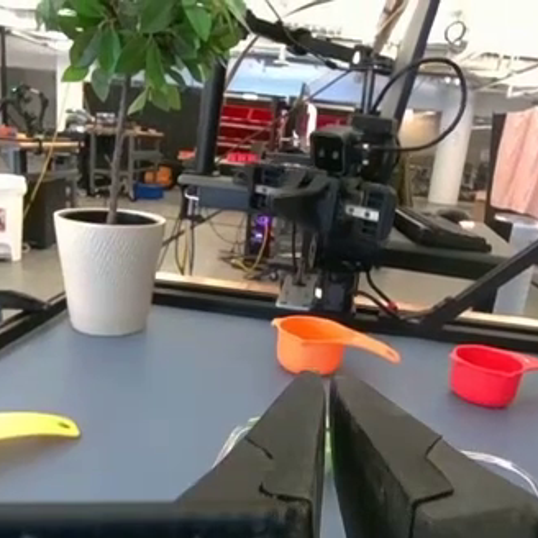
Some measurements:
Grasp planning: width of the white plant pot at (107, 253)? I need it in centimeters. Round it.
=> 11 cm
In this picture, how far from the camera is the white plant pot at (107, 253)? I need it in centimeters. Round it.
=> 60 cm
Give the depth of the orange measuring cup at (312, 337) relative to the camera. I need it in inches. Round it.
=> 25 in
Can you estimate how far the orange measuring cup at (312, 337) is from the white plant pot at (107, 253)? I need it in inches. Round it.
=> 10 in
